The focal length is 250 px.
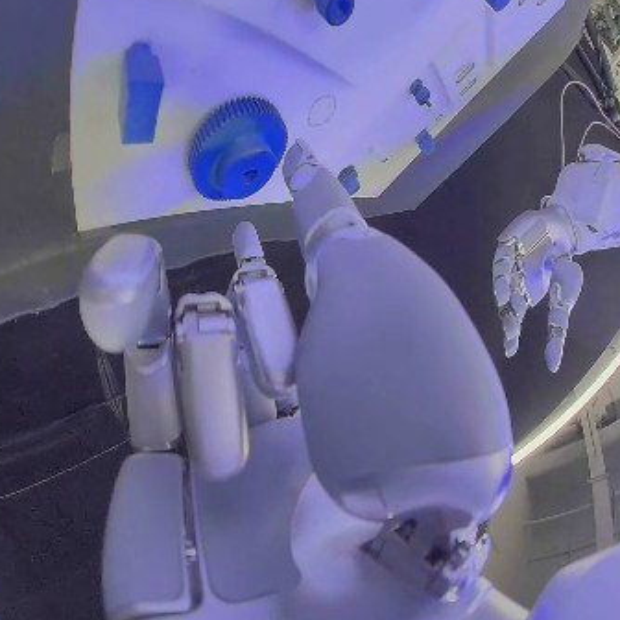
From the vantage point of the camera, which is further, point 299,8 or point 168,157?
point 168,157

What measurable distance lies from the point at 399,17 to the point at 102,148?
0.538 feet

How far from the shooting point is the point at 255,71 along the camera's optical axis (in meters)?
0.099

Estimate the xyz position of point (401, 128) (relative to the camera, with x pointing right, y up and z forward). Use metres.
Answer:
(0.100, 0.156, 0.230)

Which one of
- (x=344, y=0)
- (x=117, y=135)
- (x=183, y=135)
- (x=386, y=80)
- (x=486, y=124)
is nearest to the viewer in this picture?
(x=344, y=0)

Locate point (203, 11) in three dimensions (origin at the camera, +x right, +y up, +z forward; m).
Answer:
(-0.042, 0.087, 0.061)

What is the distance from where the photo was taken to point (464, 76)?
0.177m

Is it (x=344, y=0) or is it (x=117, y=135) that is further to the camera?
(x=117, y=135)

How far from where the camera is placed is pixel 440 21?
111 mm

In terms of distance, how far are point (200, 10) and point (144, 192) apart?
93 millimetres

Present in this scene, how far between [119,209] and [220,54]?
0.312 ft

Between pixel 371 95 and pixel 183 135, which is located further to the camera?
pixel 371 95

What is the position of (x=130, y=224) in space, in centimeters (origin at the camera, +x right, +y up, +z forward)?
(-11.9, 4.1, 13.6)

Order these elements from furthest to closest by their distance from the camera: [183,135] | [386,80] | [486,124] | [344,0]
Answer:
[486,124]
[386,80]
[183,135]
[344,0]

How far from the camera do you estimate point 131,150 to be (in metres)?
0.095

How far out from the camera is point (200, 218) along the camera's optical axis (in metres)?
0.184

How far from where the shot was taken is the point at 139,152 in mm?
99

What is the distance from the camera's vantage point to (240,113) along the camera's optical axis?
106 millimetres

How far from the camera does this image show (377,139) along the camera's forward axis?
0.223 metres

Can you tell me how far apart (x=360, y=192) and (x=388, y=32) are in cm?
22.5

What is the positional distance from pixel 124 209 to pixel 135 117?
3.22 inches

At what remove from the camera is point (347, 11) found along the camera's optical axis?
64mm

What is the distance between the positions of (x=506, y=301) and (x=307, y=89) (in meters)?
0.212
